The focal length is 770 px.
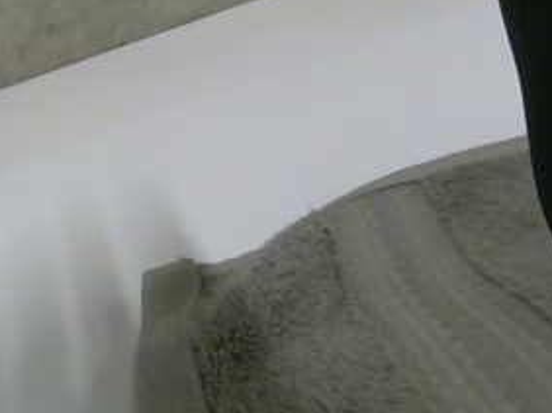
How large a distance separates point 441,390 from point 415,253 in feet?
0.195

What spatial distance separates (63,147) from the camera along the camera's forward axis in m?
0.409

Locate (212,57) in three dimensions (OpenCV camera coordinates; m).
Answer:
(-0.041, -0.095, 0.485)

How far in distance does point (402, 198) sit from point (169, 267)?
3.41 inches

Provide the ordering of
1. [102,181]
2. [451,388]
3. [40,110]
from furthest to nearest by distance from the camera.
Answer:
[40,110] → [102,181] → [451,388]

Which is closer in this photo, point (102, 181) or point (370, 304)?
point (370, 304)

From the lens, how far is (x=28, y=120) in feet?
1.532

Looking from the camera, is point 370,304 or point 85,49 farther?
point 85,49

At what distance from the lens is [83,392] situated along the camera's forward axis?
230 mm

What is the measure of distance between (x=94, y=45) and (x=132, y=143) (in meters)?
0.203

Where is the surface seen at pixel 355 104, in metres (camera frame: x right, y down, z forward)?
(0.037, -0.048, 0.364)

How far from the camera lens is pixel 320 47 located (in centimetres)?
44.9

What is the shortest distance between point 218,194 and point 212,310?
3.16 inches

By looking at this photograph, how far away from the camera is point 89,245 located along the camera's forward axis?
0.308m

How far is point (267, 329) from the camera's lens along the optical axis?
234mm

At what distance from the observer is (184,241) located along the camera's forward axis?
291 millimetres

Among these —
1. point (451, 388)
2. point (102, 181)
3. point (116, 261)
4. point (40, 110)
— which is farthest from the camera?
point (40, 110)

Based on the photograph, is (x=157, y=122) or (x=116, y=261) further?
(x=157, y=122)

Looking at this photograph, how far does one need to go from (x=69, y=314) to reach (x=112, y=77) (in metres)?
0.267

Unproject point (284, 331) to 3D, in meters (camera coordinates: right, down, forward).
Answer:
(0.002, 0.037, 0.232)

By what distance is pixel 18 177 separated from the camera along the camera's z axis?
0.389 metres

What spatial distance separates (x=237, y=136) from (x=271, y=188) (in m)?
0.061

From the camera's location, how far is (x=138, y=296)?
0.876 ft
